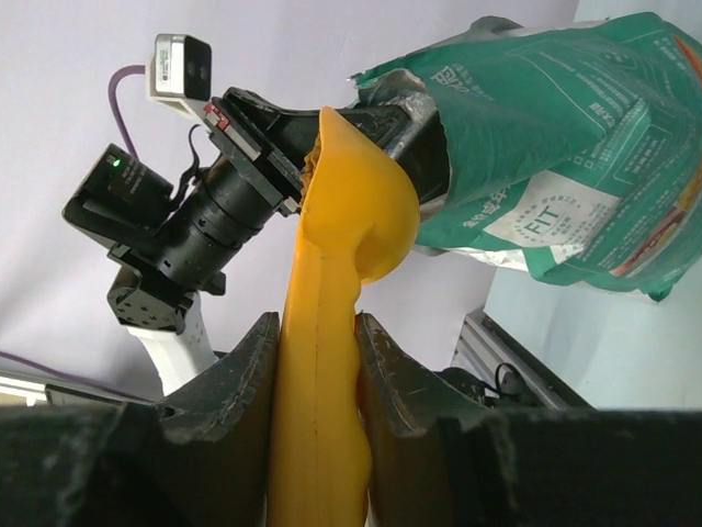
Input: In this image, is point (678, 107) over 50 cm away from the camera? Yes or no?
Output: No.
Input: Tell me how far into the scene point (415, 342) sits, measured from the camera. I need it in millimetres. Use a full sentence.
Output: From where the picture was taken, point (415, 342) is about 903 mm away.
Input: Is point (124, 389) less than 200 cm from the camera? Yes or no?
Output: Yes.
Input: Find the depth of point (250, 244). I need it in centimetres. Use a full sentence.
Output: The estimated depth of point (250, 244) from the camera is 82.2 cm.
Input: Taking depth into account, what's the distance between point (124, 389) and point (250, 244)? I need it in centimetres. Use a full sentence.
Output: Point (124, 389) and point (250, 244) sit about 34.6 cm from each other.
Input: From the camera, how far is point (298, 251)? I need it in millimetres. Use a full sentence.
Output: Relative to the camera, point (298, 251) sits at a depth of 148 mm.
